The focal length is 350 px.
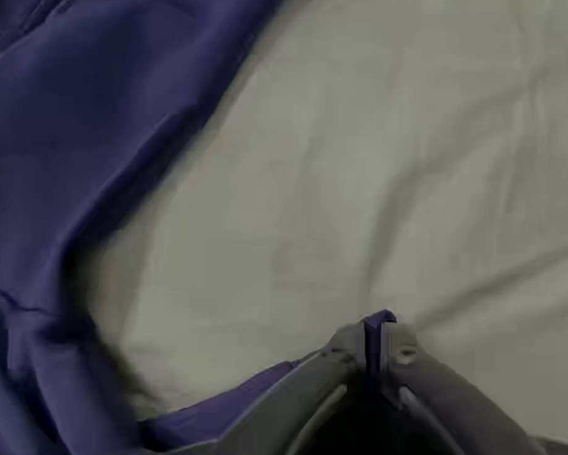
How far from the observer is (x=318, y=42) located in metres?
0.15

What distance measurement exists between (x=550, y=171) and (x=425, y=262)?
63mm

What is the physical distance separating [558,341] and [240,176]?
0.442ft

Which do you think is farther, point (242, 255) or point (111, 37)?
point (111, 37)

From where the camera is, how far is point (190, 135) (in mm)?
152

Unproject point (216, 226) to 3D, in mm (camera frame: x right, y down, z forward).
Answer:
(-26, 0, 137)

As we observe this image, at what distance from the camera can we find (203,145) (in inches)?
5.84

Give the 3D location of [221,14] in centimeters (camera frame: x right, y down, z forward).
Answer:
(-3.5, -9.7, 14.6)

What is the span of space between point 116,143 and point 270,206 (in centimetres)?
8.3

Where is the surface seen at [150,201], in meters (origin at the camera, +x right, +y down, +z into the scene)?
(-0.058, -0.010, 0.149)

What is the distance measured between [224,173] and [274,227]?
3.2 centimetres

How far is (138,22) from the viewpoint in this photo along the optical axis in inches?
6.38

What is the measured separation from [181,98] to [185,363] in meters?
0.11

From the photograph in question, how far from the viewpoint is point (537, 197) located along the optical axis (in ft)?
0.35

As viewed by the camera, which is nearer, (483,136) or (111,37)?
(483,136)

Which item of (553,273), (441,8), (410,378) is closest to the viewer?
(410,378)

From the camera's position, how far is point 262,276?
128 mm

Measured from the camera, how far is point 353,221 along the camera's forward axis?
0.12 meters

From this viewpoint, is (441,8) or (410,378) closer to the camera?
(410,378)

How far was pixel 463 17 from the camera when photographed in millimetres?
133

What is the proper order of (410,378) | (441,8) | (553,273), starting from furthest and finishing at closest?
(441,8)
(553,273)
(410,378)

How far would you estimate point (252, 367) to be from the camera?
12.1 cm
